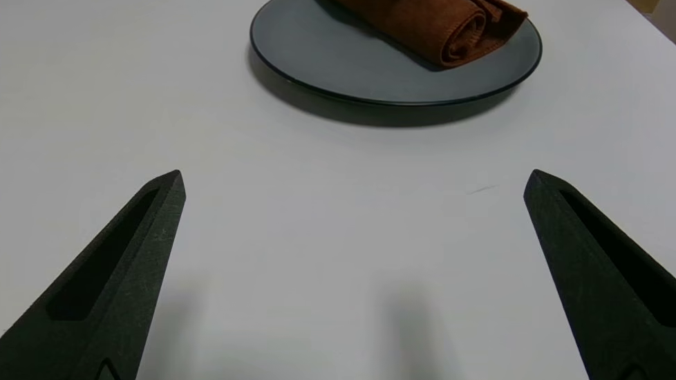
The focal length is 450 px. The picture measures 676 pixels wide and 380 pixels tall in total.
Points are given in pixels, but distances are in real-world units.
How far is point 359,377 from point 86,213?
0.18 m

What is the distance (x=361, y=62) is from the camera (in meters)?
0.37

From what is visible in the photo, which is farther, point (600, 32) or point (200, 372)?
point (600, 32)

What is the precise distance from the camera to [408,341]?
19.5 cm

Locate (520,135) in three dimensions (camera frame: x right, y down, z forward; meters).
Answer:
(0.125, -0.038, 0.319)

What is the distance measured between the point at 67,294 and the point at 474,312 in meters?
0.17

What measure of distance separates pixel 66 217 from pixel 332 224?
14.8 centimetres

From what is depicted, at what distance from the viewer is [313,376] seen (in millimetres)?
181

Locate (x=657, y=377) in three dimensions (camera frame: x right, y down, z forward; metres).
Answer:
(0.053, 0.031, 0.076)

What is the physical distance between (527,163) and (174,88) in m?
0.26

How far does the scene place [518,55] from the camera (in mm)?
361

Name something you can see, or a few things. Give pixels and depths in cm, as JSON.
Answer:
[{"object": "plate", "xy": [317, 55], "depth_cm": 37.1}, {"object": "towel", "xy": [414, 4], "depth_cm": 35.8}]

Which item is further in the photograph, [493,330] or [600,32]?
[600,32]

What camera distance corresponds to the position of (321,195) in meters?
0.26

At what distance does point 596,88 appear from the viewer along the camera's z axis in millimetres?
367

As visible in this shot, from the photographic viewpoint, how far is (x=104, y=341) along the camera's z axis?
0.08 meters

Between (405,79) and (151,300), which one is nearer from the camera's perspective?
(151,300)

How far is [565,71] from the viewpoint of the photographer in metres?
0.39
